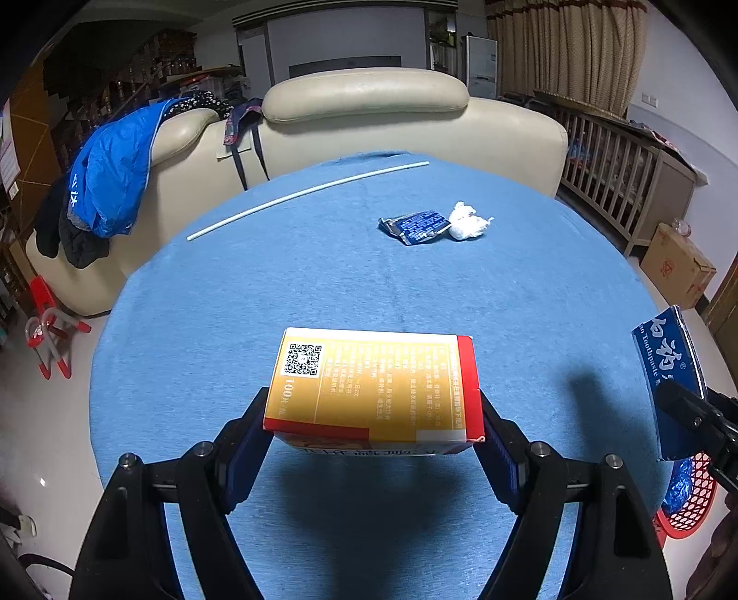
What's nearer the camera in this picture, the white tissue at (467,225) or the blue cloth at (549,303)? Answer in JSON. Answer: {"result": "blue cloth"}
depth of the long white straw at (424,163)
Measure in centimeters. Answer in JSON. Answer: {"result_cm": 59.6}
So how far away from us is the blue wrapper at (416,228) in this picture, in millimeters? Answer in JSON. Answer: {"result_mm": 357}
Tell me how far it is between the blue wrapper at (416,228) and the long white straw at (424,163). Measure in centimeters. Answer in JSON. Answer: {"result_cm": 35.1}
